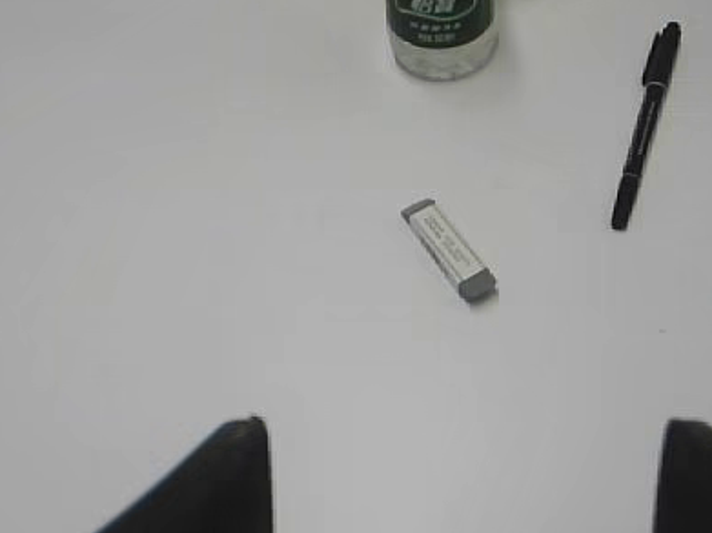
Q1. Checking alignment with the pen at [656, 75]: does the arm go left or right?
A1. Right, I think.

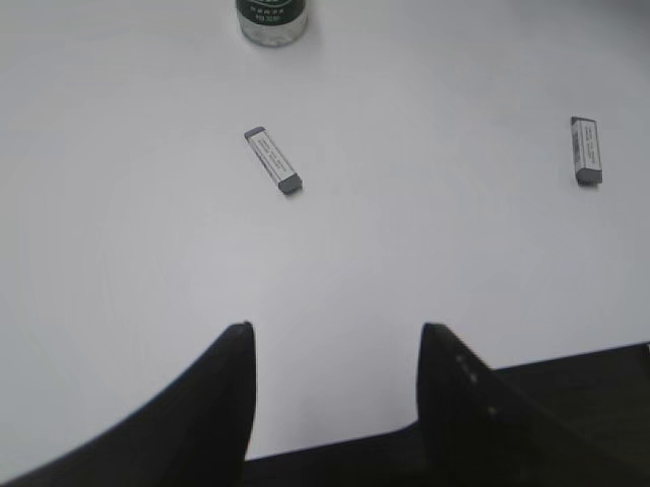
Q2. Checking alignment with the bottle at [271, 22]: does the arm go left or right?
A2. Left, I think.

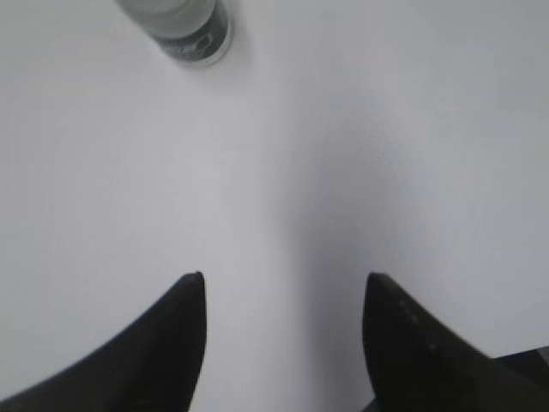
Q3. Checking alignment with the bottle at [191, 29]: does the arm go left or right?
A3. Left, I think.

